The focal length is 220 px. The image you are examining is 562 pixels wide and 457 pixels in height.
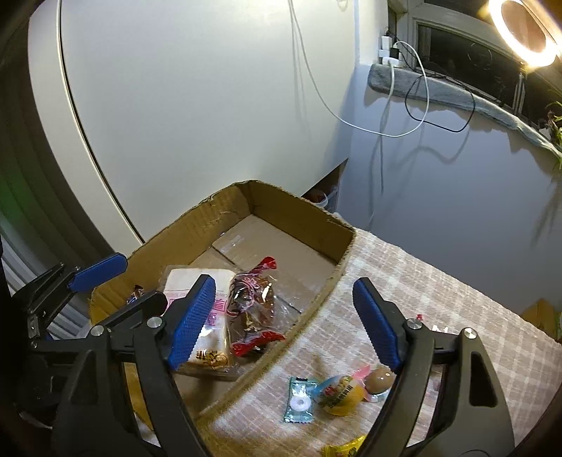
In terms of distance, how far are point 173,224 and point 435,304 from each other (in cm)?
32.4

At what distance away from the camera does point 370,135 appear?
585mm

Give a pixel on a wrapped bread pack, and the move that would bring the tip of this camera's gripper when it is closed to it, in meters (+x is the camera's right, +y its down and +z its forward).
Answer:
[221,332], offset (-0.054, 0.059, 0.036)

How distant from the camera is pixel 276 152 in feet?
1.332

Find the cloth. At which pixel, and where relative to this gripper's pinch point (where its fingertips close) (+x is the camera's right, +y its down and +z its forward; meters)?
[439,292], offset (0.193, 0.050, 0.076)

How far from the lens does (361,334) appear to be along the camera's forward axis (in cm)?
18.8

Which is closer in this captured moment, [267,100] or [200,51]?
[200,51]

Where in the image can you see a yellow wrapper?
(344,448)

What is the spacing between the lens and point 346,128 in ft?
1.925

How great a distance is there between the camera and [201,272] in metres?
0.211

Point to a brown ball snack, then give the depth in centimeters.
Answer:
[379, 380], 13.8 centimeters

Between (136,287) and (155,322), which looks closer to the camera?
(155,322)

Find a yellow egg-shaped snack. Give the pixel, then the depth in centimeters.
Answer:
(341,390), 13.6 centimeters

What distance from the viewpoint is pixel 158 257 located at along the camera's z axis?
0.223 m

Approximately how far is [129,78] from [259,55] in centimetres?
19.9

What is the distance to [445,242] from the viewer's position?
22.58 inches

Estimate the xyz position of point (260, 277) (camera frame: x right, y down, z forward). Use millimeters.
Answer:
(-18, 45, 173)

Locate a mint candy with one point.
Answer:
(299,404)

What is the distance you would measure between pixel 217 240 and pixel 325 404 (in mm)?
233

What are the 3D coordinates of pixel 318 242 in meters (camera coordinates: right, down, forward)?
(0.042, 0.024, 0.253)

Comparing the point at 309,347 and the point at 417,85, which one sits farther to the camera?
the point at 417,85

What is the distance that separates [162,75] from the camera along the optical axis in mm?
178

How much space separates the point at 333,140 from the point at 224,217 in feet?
1.344
